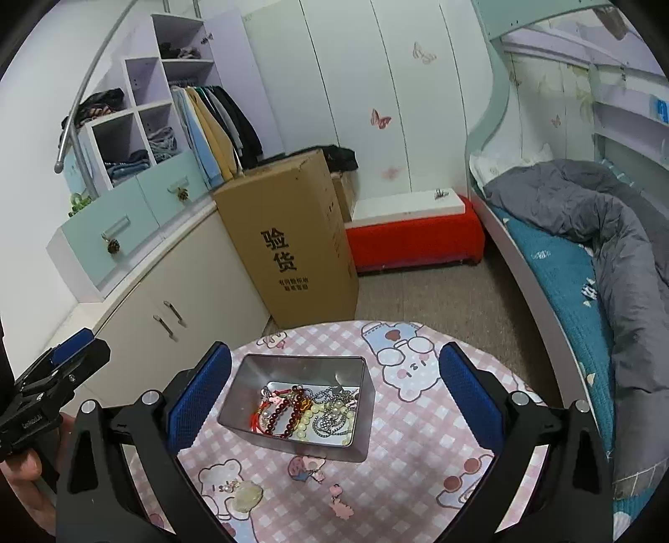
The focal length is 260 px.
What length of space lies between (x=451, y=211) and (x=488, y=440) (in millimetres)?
1382

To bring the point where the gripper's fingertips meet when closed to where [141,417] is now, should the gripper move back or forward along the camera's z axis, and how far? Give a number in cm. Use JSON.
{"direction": "back", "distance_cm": 7.8}

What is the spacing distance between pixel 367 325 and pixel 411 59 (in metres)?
1.489

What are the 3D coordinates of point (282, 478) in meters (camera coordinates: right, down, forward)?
(-0.055, 0.221, 0.207)

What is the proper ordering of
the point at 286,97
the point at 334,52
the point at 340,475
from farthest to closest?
the point at 286,97, the point at 334,52, the point at 340,475

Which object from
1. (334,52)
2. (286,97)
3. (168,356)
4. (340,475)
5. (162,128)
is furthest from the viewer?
(286,97)

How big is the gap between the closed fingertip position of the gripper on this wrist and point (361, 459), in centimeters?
16.5

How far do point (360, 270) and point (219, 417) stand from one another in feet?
4.483

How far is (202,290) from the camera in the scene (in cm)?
93.6

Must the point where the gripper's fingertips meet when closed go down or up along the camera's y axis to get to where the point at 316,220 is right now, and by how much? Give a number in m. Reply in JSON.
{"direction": "up", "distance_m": 0.238}

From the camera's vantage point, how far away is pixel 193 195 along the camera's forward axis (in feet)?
3.326

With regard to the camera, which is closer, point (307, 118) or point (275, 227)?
point (275, 227)

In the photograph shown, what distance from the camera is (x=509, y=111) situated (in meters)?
1.059

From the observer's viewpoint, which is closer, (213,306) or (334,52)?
(213,306)

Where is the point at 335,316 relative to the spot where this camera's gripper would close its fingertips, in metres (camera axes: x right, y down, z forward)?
(0.009, 0.189, 1.175)

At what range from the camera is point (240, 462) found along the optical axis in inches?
8.97

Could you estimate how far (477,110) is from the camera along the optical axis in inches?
44.28

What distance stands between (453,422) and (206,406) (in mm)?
242

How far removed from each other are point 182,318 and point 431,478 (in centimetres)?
91.1

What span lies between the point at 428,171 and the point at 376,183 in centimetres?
34.3

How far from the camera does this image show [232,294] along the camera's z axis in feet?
3.666

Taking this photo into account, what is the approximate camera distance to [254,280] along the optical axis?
1.241 metres

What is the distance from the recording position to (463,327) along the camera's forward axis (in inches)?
43.39

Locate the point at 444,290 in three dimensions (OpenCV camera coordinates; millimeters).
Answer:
(608, 103, 1329)

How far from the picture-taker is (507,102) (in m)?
1.027

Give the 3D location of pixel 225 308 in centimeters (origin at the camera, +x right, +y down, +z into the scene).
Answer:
(-47.8, 16.0, 106.2)

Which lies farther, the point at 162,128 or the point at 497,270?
the point at 497,270
